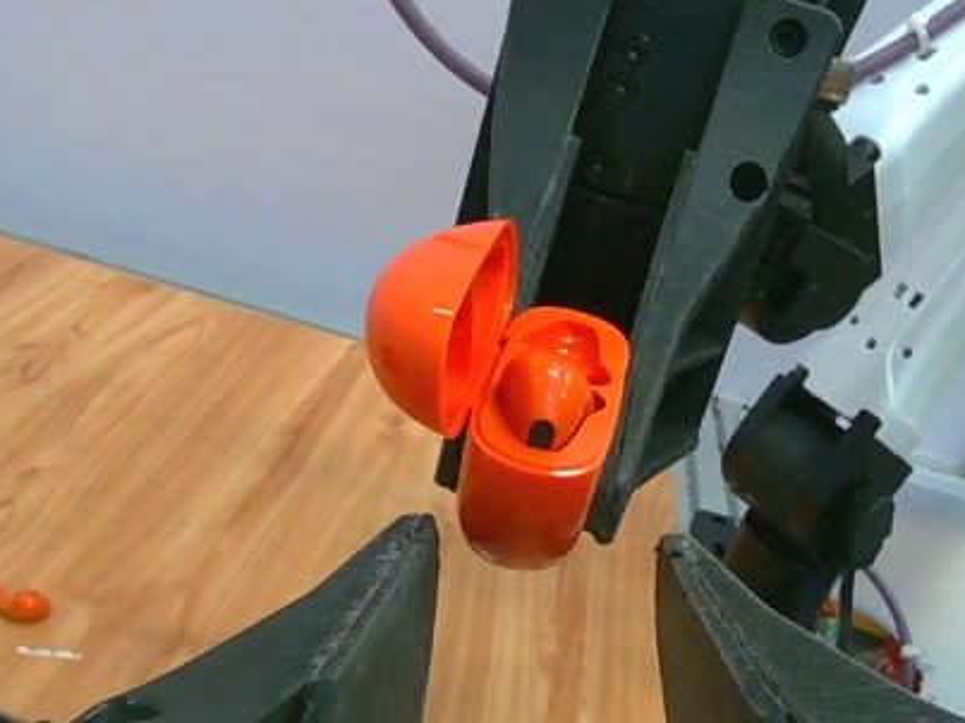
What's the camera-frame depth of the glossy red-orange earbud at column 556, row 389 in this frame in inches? Close to 5.1 inches.
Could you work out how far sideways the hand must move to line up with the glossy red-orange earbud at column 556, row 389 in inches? 0.1 inches right to line up with the glossy red-orange earbud at column 556, row 389.
